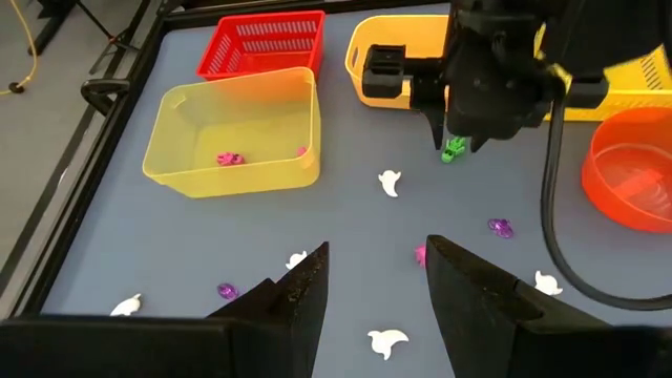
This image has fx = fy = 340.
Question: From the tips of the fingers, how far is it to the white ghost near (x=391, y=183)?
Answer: 0.258 m

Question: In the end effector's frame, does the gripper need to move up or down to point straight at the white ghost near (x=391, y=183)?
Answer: down

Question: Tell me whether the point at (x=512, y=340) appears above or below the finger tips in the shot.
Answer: below

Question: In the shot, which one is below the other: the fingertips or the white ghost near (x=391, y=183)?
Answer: the fingertips

